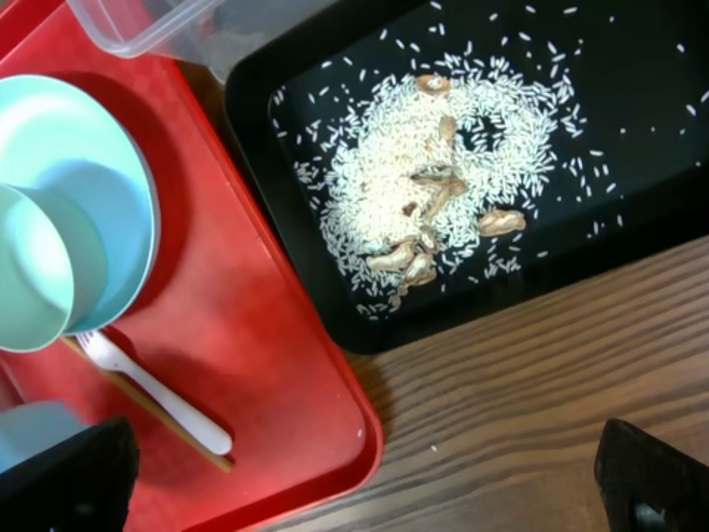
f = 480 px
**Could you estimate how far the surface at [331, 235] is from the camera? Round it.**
Along the camera's viewing axis, the surface at [331, 235] is 32 cm out.

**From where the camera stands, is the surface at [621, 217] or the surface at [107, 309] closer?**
In the comparison between the surface at [621, 217] and the surface at [107, 309], the closer to the camera is the surface at [621, 217].

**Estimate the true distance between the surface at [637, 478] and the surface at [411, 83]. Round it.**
Straight-line distance, the surface at [637, 478] to the surface at [411, 83]: 25 cm.

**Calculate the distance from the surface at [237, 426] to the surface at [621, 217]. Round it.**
In the real scene, the surface at [237, 426] and the surface at [621, 217] are separated by 30 cm, point to point.

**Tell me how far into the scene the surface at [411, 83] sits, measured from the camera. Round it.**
From the viewpoint of this photo, the surface at [411, 83] is 29 cm away.

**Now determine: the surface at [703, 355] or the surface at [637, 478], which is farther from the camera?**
Ranking the surface at [703, 355] and the surface at [637, 478] by depth, the farther comes out as the surface at [703, 355].

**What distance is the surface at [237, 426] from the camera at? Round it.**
The distance from the camera to the surface at [237, 426] is 37 cm.

